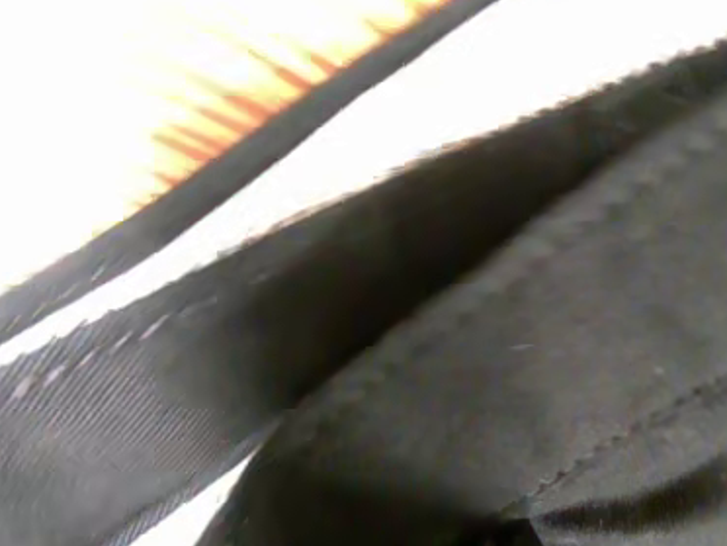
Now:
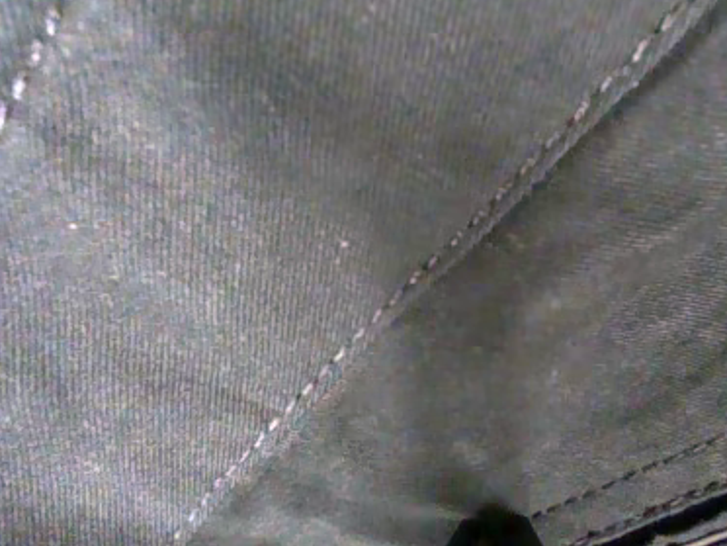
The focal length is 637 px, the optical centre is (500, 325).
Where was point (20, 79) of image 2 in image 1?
out of view
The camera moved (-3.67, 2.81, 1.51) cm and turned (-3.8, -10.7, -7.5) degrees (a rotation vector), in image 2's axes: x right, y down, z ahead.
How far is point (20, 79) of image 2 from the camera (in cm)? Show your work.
Same point in image 1: out of view, so can't triangulate
Depth ≈ 5.6 cm
